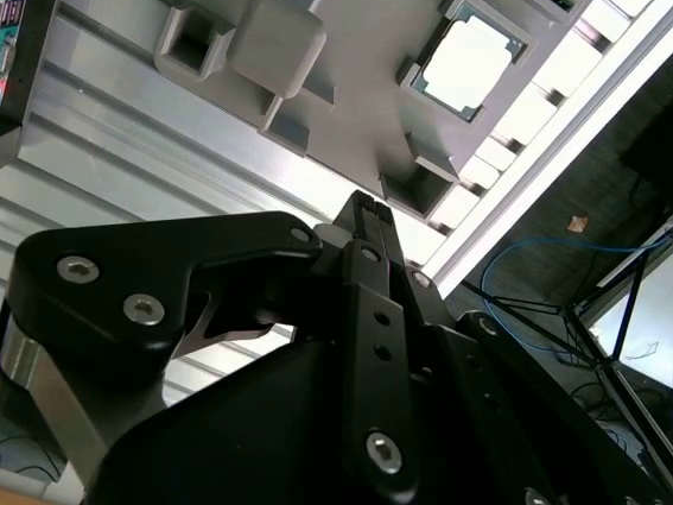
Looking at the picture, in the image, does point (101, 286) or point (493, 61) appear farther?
point (493, 61)

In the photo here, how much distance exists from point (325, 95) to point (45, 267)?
23.6 centimetres

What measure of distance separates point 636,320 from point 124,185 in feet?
4.715

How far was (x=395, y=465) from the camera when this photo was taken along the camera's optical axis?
0.212 feet

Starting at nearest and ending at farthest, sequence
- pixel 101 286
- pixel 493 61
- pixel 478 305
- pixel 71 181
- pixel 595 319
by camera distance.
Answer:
pixel 101 286 → pixel 493 61 → pixel 71 181 → pixel 595 319 → pixel 478 305

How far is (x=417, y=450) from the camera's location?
68 mm

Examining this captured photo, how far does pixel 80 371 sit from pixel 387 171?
289 millimetres

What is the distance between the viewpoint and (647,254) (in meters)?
1.143

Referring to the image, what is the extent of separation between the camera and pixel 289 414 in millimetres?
71

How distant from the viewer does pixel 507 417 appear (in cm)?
8.3

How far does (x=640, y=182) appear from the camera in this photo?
4.183 feet

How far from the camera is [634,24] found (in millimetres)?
297

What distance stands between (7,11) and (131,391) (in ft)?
0.940

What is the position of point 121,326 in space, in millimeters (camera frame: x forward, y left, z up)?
(70, 33, -11)

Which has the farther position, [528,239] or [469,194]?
[528,239]

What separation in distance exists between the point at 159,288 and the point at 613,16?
33.1 centimetres

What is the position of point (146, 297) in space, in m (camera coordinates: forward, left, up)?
(0.077, 0.032, -0.008)

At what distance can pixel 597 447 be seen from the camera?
9.0 centimetres

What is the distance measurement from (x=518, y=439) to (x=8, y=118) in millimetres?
352

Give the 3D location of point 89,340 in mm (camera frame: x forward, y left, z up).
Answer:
(69, 37, -13)

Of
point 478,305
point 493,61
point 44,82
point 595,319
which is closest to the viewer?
point 493,61

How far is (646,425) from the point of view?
102.1 centimetres

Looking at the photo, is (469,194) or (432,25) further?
(469,194)
